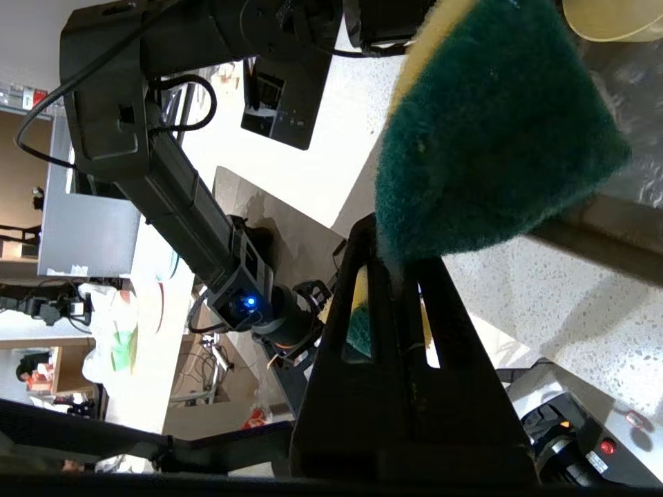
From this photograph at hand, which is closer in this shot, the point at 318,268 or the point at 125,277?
the point at 125,277

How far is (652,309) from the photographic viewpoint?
0.34 metres

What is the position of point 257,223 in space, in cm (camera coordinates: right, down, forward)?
(-44.7, -15.3, 272.4)

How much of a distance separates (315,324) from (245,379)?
2.16 meters

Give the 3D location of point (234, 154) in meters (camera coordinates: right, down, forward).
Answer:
(-0.226, -0.219, 1.046)

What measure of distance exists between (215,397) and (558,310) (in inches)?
112.49

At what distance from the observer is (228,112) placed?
3.530ft

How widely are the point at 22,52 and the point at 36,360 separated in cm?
404.0

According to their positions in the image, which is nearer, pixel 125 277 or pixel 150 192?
pixel 150 192

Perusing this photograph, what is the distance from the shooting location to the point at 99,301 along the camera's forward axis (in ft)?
5.36

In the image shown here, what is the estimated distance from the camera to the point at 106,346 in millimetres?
1577

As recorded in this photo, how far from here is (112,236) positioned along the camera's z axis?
1.71 metres

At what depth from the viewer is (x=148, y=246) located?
163.2 cm

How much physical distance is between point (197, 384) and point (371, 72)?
2.96 meters

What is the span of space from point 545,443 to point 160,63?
1106mm

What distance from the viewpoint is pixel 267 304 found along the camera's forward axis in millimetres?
629

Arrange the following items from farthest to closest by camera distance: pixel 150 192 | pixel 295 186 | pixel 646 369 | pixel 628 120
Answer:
1. pixel 295 186
2. pixel 628 120
3. pixel 150 192
4. pixel 646 369

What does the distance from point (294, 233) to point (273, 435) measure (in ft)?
6.77

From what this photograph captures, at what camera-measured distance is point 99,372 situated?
5.189ft

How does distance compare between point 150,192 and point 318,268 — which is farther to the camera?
point 318,268

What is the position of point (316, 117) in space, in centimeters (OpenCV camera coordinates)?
(-2.6, -23.1, 78.6)

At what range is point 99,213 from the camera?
1.66m

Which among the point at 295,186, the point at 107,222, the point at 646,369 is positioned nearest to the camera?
the point at 646,369
